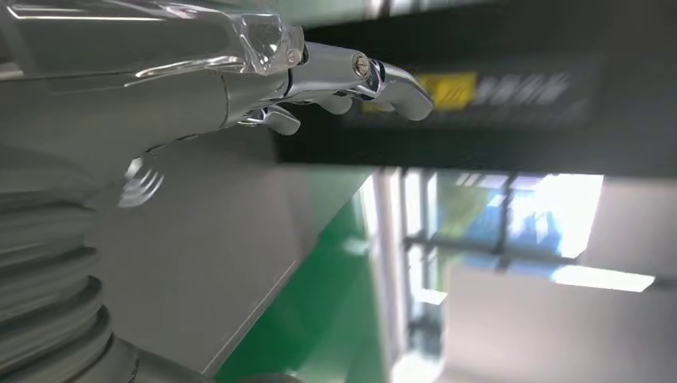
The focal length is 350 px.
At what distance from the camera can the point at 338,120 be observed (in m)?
0.335

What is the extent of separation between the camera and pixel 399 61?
0.286 meters
